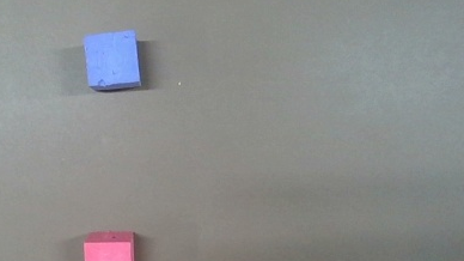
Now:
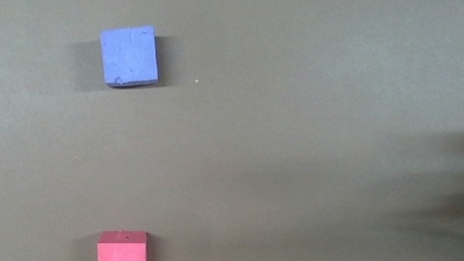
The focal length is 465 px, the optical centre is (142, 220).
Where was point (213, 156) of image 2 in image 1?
[197, 156]
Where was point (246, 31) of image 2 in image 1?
[227, 35]
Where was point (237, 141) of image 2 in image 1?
[220, 142]
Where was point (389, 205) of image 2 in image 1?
[372, 202]
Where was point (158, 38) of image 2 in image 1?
[140, 43]
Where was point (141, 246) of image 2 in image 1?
[127, 244]
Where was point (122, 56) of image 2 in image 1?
[105, 60]
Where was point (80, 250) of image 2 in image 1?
[69, 251]
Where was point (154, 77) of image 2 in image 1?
[137, 79]
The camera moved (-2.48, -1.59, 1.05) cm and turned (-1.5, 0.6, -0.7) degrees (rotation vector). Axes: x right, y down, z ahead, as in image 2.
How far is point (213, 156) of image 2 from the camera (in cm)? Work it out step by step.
In image 1: (197, 156)
Lens distortion: small
Corrected for the turn = (197, 156) rotated by (1.5, -0.6, 0.7) degrees = (193, 144)
Disparity in x = 193 - 213 = -20 px
Pixels from centre = 193 - 142 = 51 px
Depth = (focal length * move right - pixels from centre * move ahead) / disparity = (465 * (-2.48) - 51 * 1.05) / (-20) = (-1153.2 - 53.55) / (-20) = -1206.75 / (-20) = 60.3 cm
